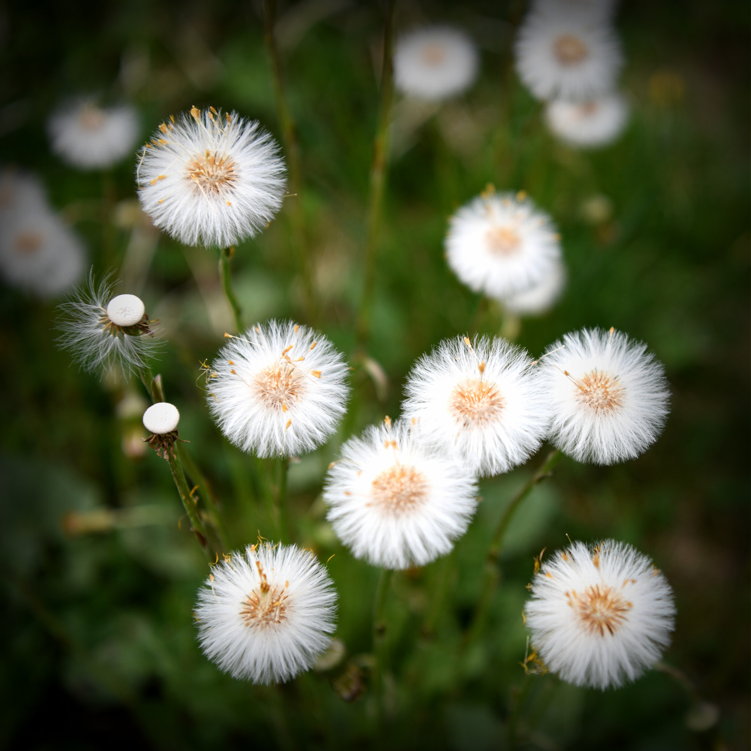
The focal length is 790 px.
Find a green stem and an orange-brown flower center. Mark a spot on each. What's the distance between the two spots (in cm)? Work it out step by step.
Green stem: pixel (498, 542), depth ≈ 22.3 cm
Orange-brown flower center: pixel (599, 608), depth ≈ 18.1 cm
Offset across the image ≈ 1.8 cm
Depth offset = 22.3 - 18.1 = 4.2 cm
Total distance = sqrt(offset across the image^2 + depth offset^2) = sqrt(1.8^2 + 4.2^2) = 4.6 cm
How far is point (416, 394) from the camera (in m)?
0.192
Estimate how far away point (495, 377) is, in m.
0.196
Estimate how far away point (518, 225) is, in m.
0.265
